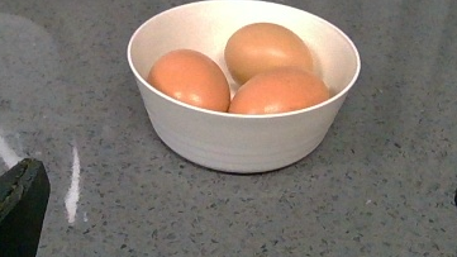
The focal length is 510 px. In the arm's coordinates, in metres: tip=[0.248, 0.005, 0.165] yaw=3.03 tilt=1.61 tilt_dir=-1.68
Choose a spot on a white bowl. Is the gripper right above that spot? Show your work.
White bowl: pixel (219, 141)
Spot straight below the gripper: below the image
Error right in the image: about -0.002 m
Error up in the image: about 0.106 m
Image right, in the arm's axes = (cos(yaw), sin(yaw)) = (cos(3.03), sin(3.03)) = (-0.994, 0.111)
Image up, in the arm's axes = (-sin(yaw), cos(yaw)) = (-0.111, -0.994)
Move = error right * image right + error up * image up = -0.002 * (-0.994, 0.111) + 0.106 * (-0.111, -0.994) = (-0.010, -0.106) m
New position = tip + move = (0.248, 0.005) + (-0.010, -0.106) = (0.238, -0.101) m
Distance to move = sqrt((-0.010)^2 + (-0.106)^2) = 0.106 m
Lined up (within 0.02 m)? 0.106 >= 0.02, so no
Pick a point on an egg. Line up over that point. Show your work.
Egg: pixel (185, 75)
Spot straight below the gripper: below the image
Error right in the image: about -0.019 m
Error up in the image: about 0.139 m
Image right, in the arm's axes = (cos(yaw), sin(yaw)) = (cos(3.03), sin(3.03)) = (-0.994, 0.111)
Image up, in the arm's axes = (-sin(yaw), cos(yaw)) = (-0.111, -0.994)
Move = error right * image right + error up * image up = -0.019 * (-0.994, 0.111) + 0.139 * (-0.111, -0.994) = (0.003, -0.140) m
New position = tip + move = (0.248, 0.005) + (0.003, -0.140) = (0.251, -0.135) m
Distance to move = sqrt(0.003^2 + (-0.140)^2) = 0.140 m
Lined up before the move (within 0.02 m)? 0.140 >= 0.02, so no
